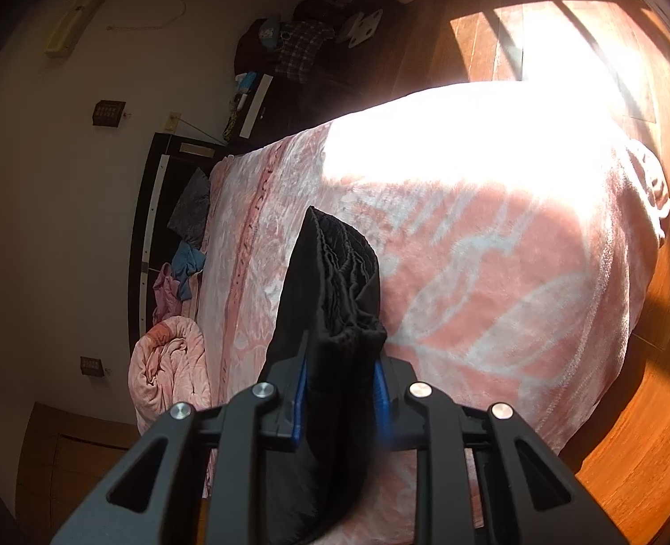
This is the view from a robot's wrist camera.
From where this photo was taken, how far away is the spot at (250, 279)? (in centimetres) 51.7 centimetres.
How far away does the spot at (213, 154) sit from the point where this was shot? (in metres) 1.672 metres.
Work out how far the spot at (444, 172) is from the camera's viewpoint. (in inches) 6.5 inches.
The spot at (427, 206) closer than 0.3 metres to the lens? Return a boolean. True
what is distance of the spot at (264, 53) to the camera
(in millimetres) 1304 millimetres.
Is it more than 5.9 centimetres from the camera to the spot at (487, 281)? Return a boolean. True
